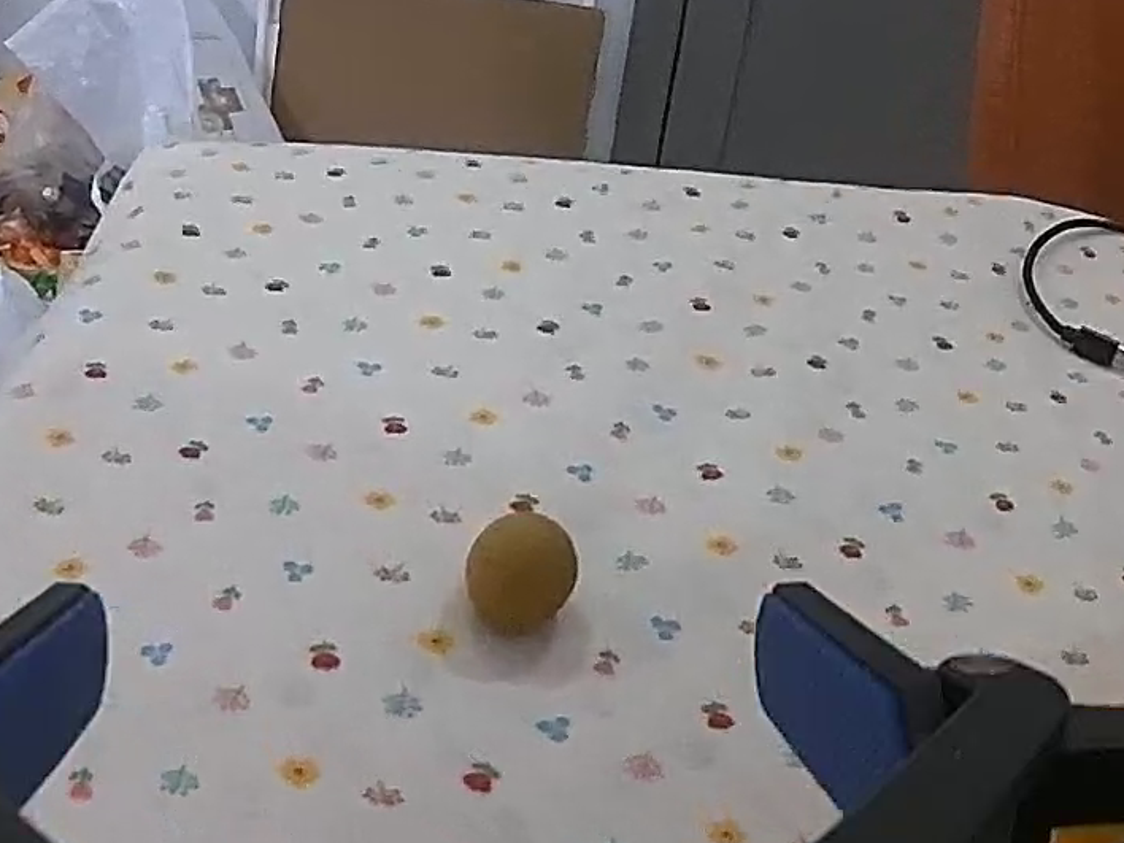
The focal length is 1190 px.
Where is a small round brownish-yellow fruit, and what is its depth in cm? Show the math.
Pixel: (524, 567)
Edges: (469, 597), (574, 545)
Apparent span = sqrt((574 - 469)**2 + (597 - 545)**2) = 117 px
Physical span ~ 2.7 cm
Distance from the camera = focal length * physical span / apparent span = 1190 * 2.7 / 117 = 27.5 cm
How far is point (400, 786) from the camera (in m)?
0.23
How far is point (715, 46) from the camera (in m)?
1.65
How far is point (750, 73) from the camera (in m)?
1.66
